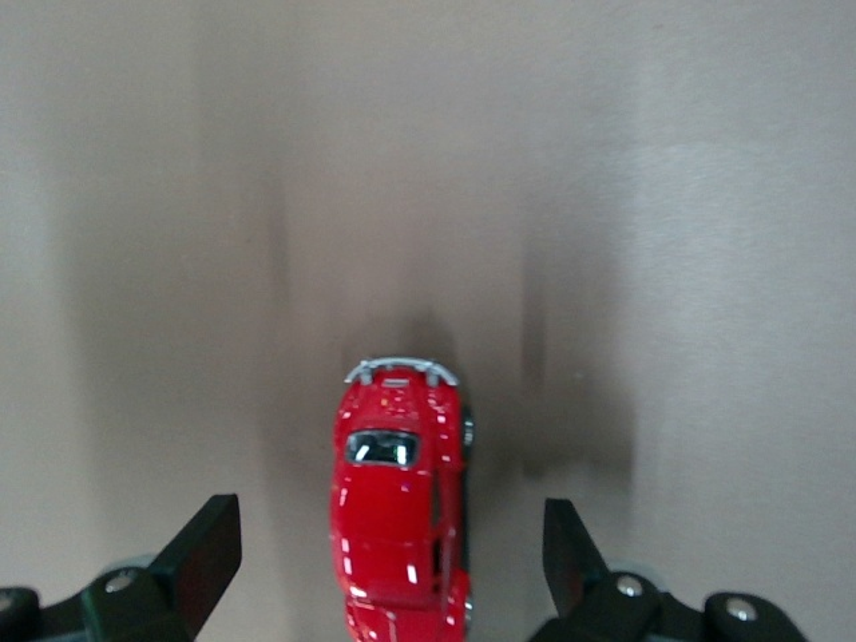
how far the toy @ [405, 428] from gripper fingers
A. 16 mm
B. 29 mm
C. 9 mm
B
